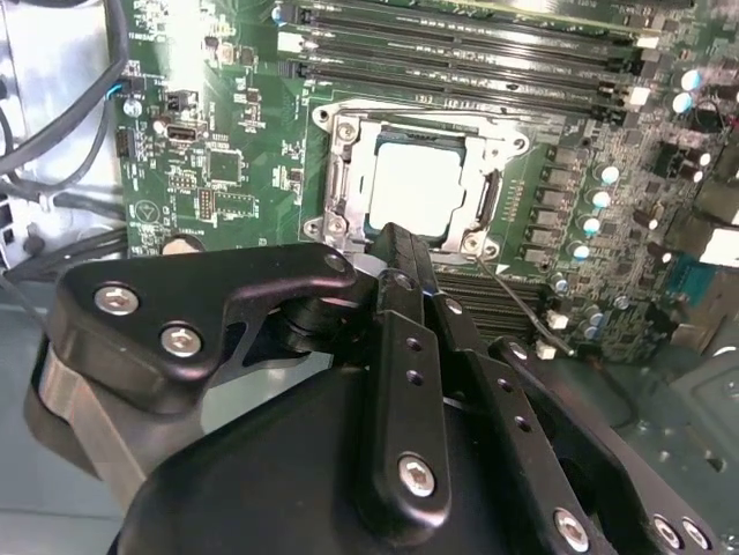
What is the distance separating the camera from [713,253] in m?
0.214

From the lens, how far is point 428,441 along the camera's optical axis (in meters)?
0.069

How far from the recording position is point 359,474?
65 millimetres

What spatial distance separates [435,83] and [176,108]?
119 mm

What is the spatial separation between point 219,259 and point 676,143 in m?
0.227

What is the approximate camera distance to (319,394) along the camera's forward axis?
0.258 feet

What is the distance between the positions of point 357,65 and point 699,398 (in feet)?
0.720

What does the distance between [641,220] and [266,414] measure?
23.0 cm

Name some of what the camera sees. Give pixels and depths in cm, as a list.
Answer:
- cpu [422,184]: 22.2 cm
- motherboard [219,175]: 22.8 cm

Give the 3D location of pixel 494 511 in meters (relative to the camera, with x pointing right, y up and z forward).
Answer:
(0.020, -0.037, 0.071)

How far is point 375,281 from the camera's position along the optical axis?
0.125 metres

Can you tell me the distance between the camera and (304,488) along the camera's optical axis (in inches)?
2.42

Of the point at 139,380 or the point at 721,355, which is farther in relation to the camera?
the point at 721,355

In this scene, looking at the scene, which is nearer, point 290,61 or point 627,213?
point 290,61

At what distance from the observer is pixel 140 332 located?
6.7cm

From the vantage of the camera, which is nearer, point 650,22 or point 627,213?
point 650,22

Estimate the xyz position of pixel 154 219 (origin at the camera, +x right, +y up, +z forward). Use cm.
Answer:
(-11.2, 2.9, 23.8)

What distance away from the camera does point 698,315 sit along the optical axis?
0.798 ft
